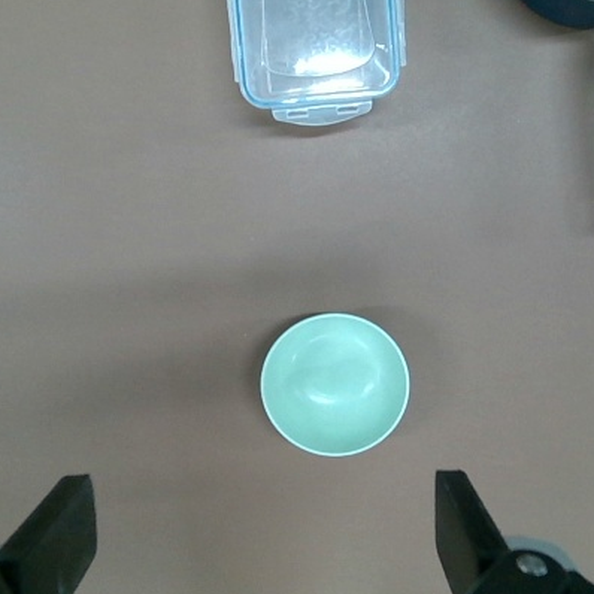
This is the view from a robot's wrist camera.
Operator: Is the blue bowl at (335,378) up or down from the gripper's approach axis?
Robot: Down.
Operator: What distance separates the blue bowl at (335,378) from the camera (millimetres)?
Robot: About 567 millimeters.
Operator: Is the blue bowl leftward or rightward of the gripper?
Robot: Right.
